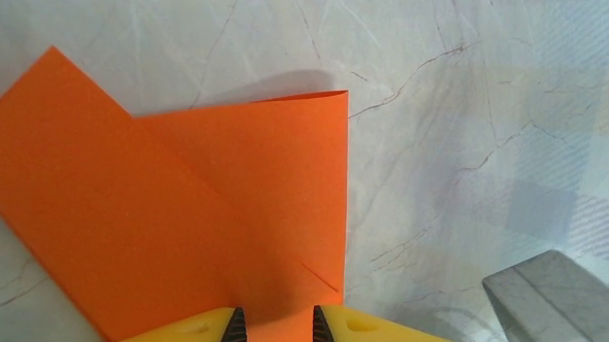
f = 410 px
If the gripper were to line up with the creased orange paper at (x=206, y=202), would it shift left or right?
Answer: left
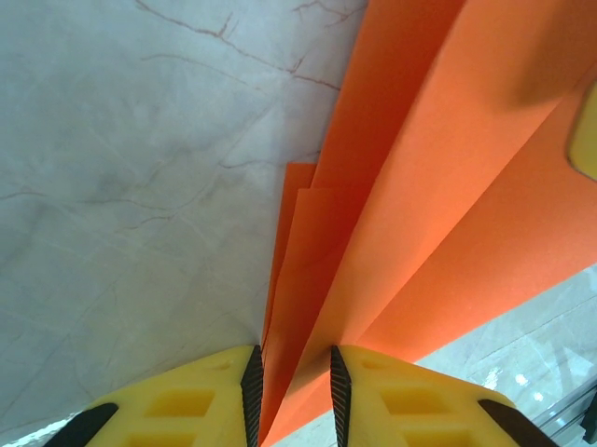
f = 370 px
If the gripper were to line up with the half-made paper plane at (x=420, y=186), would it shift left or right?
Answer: right
